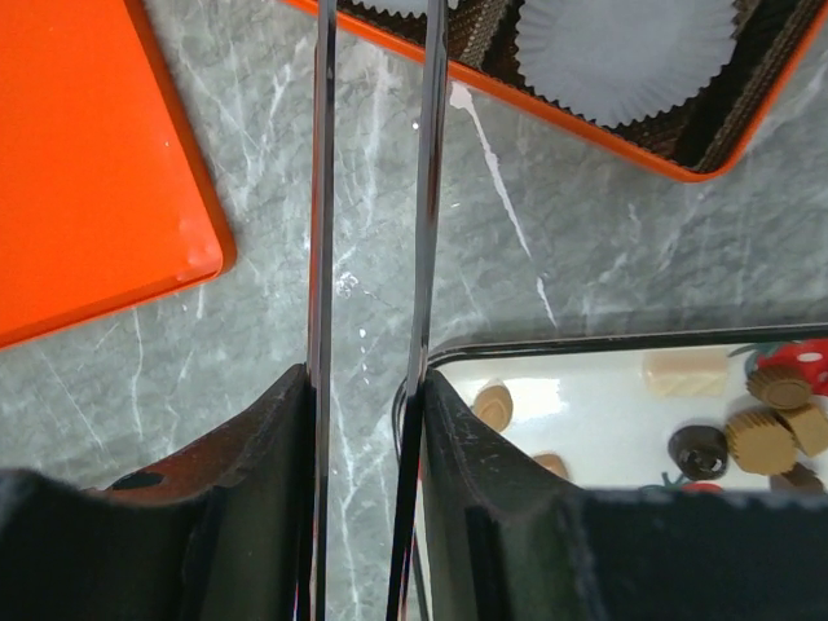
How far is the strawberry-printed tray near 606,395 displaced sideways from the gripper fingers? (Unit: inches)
4.7 inches to the right
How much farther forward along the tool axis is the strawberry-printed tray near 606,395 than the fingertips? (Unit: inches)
Approx. 2.9 inches
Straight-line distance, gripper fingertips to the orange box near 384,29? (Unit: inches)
Approx. 5.9 inches
